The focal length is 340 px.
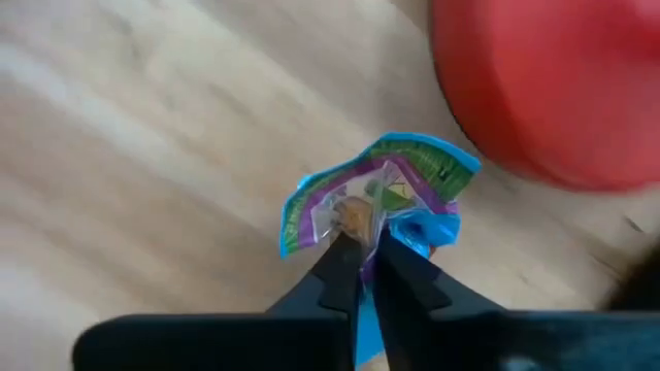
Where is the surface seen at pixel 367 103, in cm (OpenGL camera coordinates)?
(1.2, 3.3, -13.3)

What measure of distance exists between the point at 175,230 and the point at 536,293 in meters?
0.171

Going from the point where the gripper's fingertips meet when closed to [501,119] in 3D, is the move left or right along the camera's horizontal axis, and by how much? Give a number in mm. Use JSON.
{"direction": "right", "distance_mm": 49}

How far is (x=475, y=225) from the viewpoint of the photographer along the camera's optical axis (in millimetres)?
153

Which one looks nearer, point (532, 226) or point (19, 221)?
point (19, 221)

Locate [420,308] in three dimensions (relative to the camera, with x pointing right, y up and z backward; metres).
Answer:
(0.015, -0.023, -0.062)

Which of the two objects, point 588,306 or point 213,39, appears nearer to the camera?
point 213,39

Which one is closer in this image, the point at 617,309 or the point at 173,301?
the point at 173,301

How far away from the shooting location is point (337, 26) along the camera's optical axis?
12.5 centimetres

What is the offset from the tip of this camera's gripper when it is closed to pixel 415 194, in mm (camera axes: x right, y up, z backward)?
(15, 16, 1)

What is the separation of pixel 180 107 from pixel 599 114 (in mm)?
154

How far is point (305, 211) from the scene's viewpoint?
11.8 cm

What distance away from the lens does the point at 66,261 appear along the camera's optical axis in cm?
12.8

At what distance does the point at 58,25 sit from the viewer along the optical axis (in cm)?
11.1

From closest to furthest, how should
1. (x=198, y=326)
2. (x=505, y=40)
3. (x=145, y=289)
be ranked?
(x=198, y=326) → (x=505, y=40) → (x=145, y=289)

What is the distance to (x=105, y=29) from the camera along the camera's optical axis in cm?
11.4

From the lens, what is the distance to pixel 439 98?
13.7cm

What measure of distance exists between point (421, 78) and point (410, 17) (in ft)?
0.077

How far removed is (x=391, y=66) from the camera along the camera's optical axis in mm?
132

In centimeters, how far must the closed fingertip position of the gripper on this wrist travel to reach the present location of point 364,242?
1.2

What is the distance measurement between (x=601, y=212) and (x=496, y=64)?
0.105 m

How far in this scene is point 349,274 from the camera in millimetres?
73

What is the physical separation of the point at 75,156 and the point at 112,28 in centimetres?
4.7

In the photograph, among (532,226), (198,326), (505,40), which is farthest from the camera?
(532,226)

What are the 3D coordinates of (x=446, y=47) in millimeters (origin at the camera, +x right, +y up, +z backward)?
(40, 51, -123)

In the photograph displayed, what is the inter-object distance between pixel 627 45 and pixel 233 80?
0.461 feet

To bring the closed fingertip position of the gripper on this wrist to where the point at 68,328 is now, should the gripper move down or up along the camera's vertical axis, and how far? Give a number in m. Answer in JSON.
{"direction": "down", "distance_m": 0.038}
